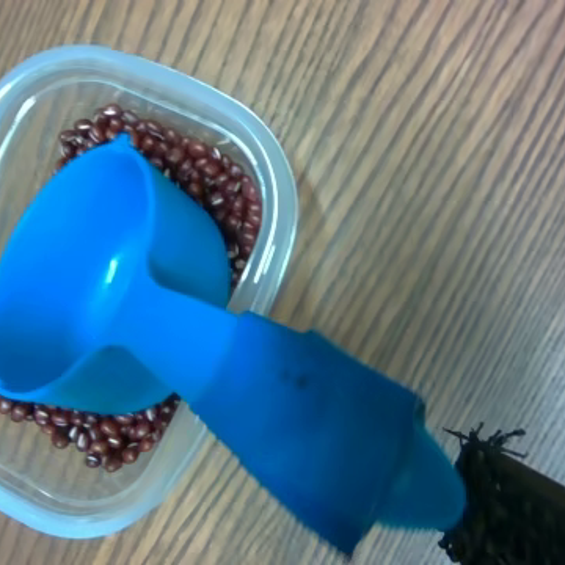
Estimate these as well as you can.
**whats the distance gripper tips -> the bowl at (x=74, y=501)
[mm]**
103 millimetres

